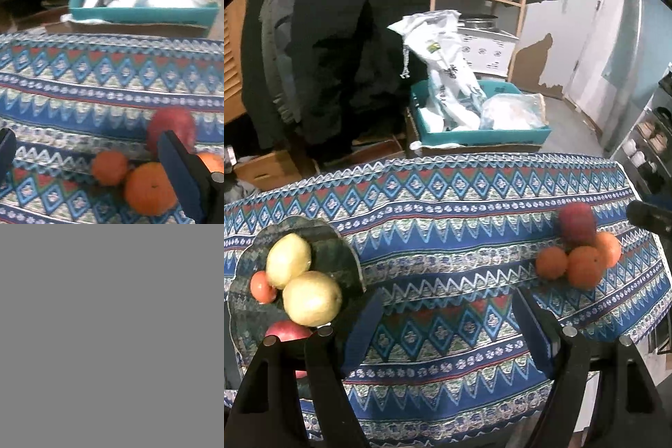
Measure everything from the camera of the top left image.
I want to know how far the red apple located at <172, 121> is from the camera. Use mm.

250 millimeters

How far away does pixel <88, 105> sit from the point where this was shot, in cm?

32.4 centimeters

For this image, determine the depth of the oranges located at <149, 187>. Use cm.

23.0 centimeters

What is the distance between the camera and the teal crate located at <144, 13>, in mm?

422 millimeters

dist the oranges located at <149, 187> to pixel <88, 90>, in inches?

6.9 inches

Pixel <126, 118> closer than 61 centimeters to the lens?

yes

